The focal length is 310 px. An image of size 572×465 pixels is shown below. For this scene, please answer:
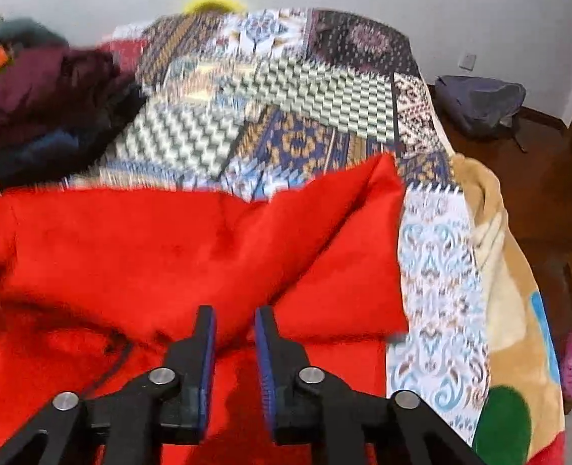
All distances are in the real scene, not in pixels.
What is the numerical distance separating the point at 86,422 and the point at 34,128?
39.1 centimetres

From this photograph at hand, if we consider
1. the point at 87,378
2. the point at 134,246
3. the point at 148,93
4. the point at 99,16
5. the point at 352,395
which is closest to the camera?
the point at 352,395

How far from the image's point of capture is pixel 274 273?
19.4 centimetres

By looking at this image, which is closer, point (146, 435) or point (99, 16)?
point (146, 435)

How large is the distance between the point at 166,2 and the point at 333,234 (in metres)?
1.496

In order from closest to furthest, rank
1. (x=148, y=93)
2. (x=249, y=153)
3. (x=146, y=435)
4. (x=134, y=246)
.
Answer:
(x=146, y=435), (x=134, y=246), (x=249, y=153), (x=148, y=93)

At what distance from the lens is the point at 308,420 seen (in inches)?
2.64

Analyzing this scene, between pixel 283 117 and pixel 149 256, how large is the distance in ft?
0.895

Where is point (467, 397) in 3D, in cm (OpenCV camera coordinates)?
(11.5, 9.5, 14.5)

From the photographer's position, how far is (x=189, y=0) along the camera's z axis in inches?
43.05

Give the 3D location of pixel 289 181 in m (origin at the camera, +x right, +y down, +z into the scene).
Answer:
(0.005, -0.060, 0.359)

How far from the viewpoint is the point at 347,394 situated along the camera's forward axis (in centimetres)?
7.2

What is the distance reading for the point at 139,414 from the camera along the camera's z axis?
0.056m

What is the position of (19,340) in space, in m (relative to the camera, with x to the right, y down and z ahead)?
(-0.221, 0.093, 0.179)

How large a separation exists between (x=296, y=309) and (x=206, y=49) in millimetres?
575

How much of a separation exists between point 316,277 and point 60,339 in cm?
21.1

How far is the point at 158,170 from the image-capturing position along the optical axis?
347 mm

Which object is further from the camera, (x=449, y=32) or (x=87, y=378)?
(x=449, y=32)

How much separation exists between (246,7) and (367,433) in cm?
153.3

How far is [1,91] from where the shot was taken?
9.64 inches

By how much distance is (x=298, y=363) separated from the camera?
0.282 ft

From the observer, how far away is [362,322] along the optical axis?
0.167 metres

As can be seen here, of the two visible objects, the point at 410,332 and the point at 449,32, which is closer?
the point at 410,332
